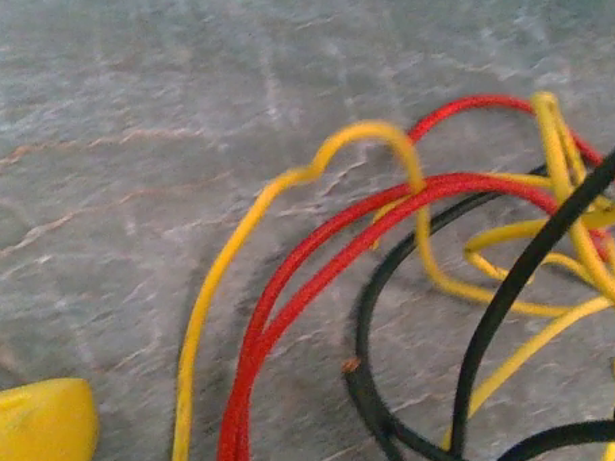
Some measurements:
Guess how far the spot at (175, 129) is from the lens. Use millimeters. No need to be exact.
118
What's the distance from my viewpoint to the spot at (546, 276) in millimeters? No need to be exact.
154
What's the z-distance of the spot at (135, 0) from the camera in millimeters? No need to be exact.
120
For this image, is the spot at (25, 423) less than 49 mm away from the camera? True or false?
False
How far away does the spot at (119, 288) sit from the point where this was shot in millimeters? No need to be exact.
109
Looking at this photo, what's the depth of the spot at (146, 4) in millimeters? No need to be exact.
120
depth from camera for the spot at (298, 431)
Use millimeters. No need to be exact.
118
